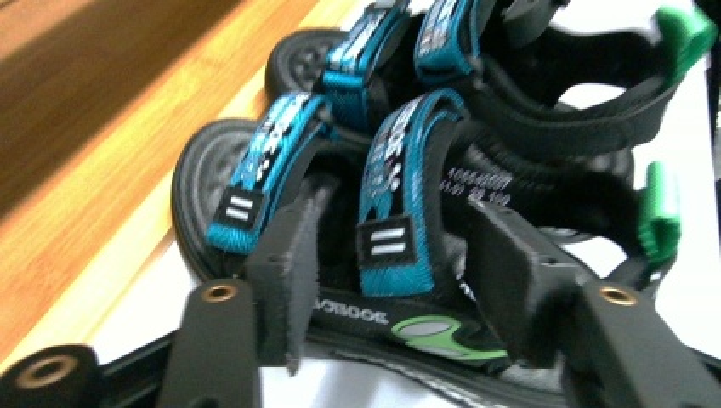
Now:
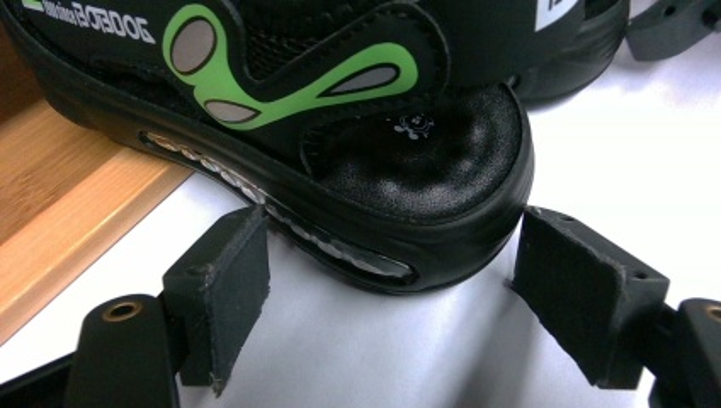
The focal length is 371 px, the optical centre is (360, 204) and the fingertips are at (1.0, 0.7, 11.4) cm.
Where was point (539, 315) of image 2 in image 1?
[425, 301]
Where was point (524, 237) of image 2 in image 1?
[406, 246]
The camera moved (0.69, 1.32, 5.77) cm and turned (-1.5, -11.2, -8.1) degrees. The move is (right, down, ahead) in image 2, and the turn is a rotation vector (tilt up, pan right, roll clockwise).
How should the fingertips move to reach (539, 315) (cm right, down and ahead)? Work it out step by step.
Same point in image 1: (425, 301)
Lens distortion: small
With the camera's turn undone = (425, 301) rotated by (1.5, 11.2, 8.1) degrees = (488, 309)
Disparity in x = 488 - 539 = -51 px
Pixels from centre = 488 - 360 = 128 px
Depth = (focal length × move right - pixels from centre × move ahead) / disparity = (371 × 0.69 - 128 × 5.77) / (-51) = (255.99 - 738.56) / (-51) = -482.57 / (-51) = 9.5 cm
Right of the camera = (x - centre x) × depth / focal length = (539 - 360) × 9.5 / 371 = 4.6 cm
Down from the camera = (y - centre y) × depth / focal length = (315 - 204) × 9.5 / 371 = 2.8 cm
From the fingertips = (right, down, depth) - fingertips = (4.6, 2.8, 9.5) - (1.0, 0.7, 11.4) = (3.6, 2.1, -1.9) cm
Between the fingers? maybe
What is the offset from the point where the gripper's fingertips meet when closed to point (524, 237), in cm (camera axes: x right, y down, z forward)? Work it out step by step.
Same point in image 1: (406, 246)
Lens distortion: small
With the camera's turn undone = (406, 246) rotated by (1.5, 11.2, 8.1) degrees = (476, 249)
Disparity in x = 476 - 524 = -48 px
Pixels from centre = 476 - 360 = 116 px
Depth = (focal length × move right - pixels from centre × move ahead) / disparity = (371 × 0.69 - 116 × 5.77) / (-48) = (255.99 - 669.32) / (-48) = -413.33 / (-48) = 8.6 cm
Right of the camera = (x - centre x) × depth / focal length = (524 - 360) × 8.6 / 371 = 3.8 cm
Down from the camera = (y - centre y) × depth / focal length = (237 - 204) × 8.6 / 371 = 0.8 cm
From the fingertips = (right, down, depth) - fingertips = (3.8, 0.8, 8.6) - (1.0, 0.7, 11.4) = (2.8, 0.1, -2.8) cm
Between the fingers? maybe
